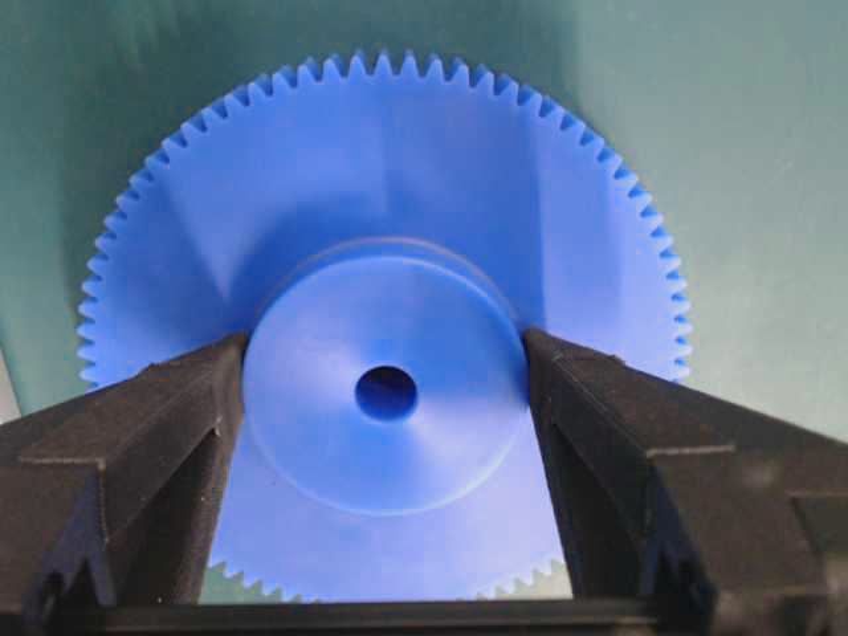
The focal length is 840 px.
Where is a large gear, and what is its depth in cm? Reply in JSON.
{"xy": [383, 174], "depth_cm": 15.9}
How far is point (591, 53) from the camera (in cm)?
16.5
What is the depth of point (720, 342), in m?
0.188
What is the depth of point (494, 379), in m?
0.164
